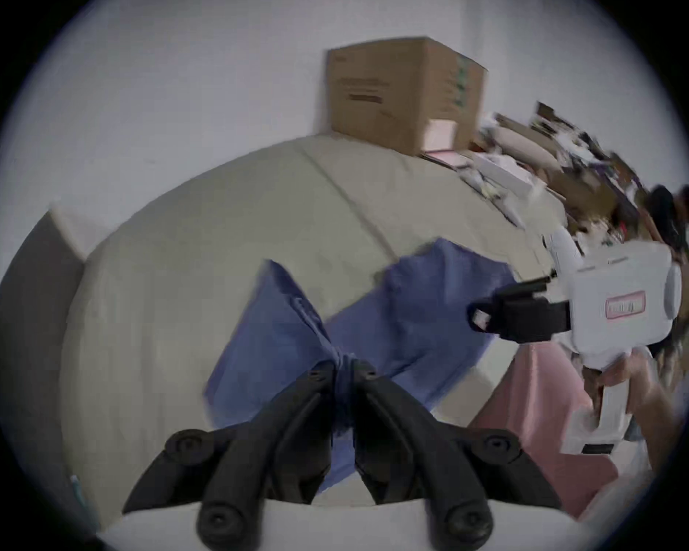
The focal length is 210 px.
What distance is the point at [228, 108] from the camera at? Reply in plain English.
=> I'd estimate 0.623 metres.
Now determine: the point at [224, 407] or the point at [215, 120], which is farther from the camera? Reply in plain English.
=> I'd go with the point at [215, 120].
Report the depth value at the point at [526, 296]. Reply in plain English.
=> The point at [526, 296] sits about 0.150 metres away.
